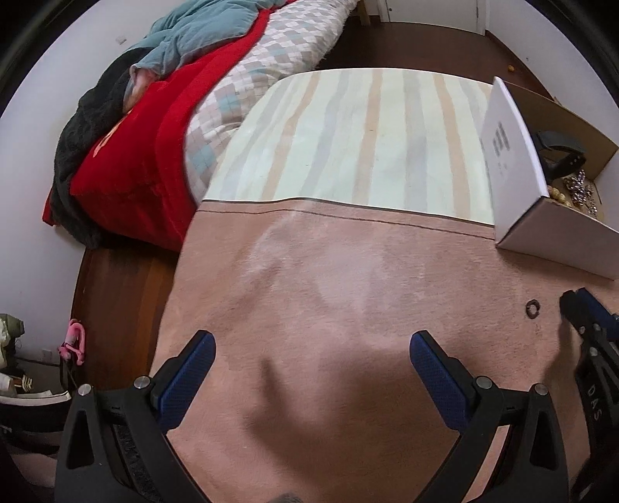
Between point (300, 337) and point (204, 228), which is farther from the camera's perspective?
point (204, 228)

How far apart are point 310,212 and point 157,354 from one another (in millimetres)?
186

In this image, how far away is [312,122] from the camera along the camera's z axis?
0.207 meters

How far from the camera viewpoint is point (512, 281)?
0.119 metres

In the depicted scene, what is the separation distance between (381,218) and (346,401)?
12.5cm

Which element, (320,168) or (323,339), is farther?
(320,168)

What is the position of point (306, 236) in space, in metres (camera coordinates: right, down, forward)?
(-0.004, -0.018, 0.170)

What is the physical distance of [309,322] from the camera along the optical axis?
0.151 meters

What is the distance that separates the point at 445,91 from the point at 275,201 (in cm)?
22.7

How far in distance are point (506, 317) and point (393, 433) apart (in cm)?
10.5

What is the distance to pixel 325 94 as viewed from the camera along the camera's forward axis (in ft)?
0.721

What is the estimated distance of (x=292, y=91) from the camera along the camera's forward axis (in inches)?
9.40

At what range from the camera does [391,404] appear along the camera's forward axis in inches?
4.76

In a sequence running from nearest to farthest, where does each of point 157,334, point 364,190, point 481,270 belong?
1. point 481,270
2. point 364,190
3. point 157,334

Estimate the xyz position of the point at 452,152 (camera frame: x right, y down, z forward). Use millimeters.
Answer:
(118, -93, 158)

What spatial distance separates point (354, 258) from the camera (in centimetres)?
15.6

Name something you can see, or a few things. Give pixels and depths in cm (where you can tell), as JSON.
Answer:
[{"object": "striped cloth", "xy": [368, 136], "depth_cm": 18.4}, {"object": "red cover", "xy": [147, 147], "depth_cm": 23.0}, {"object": "box", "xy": [515, 170]}]

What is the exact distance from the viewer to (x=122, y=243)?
0.919 m
